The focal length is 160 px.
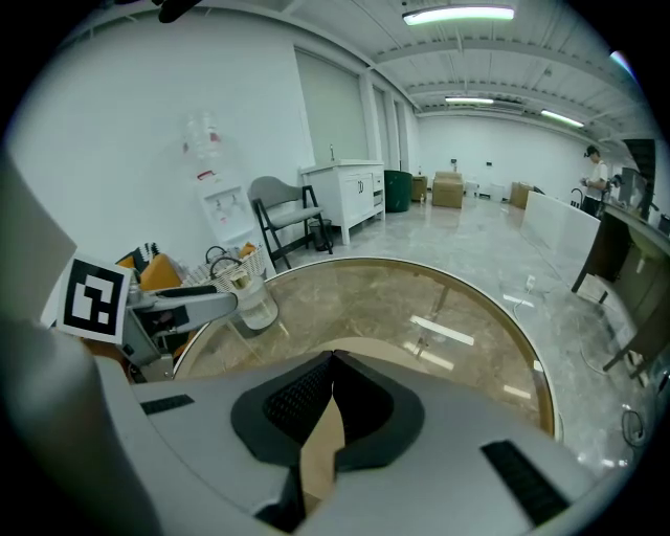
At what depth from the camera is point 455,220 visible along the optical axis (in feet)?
6.307

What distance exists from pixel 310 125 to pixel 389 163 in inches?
97.45

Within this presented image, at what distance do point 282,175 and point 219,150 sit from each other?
2.210ft

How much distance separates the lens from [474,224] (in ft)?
5.685

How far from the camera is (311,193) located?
1265 millimetres

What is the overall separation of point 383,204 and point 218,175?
1.939m

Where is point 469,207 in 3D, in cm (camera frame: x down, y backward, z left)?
(-126.2, -252.1, -265.9)

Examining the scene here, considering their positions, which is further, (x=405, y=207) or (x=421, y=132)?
(x=421, y=132)

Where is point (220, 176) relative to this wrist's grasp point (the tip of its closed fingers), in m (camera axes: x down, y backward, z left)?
(-0.625, -0.646, 0.701)

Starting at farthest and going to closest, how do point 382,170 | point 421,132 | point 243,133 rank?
point 421,132, point 382,170, point 243,133

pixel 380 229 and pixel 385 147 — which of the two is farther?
pixel 385 147

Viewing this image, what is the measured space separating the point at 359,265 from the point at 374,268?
0.038m

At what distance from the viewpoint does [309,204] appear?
4.990ft

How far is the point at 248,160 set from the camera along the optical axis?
1.061m

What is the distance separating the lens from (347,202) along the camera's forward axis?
56.73 inches

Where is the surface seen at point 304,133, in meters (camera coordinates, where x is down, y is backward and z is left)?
(-1.425, -1.330, 0.342)

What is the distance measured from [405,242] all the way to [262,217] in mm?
1345

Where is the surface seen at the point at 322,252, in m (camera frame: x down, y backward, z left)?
(-0.175, -1.555, 0.139)

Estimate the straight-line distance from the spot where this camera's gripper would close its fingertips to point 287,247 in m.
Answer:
1.642

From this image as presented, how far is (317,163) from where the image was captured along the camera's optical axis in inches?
68.10

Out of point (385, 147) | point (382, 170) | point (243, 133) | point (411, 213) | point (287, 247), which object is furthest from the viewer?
point (385, 147)

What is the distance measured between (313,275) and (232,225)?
86.3 centimetres

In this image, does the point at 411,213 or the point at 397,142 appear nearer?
the point at 411,213

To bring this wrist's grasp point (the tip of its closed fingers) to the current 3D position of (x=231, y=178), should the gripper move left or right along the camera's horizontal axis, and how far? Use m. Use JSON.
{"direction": "left", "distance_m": 0.649}

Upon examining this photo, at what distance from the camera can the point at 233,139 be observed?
0.909 m

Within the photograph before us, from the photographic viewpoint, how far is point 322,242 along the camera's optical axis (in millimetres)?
1624
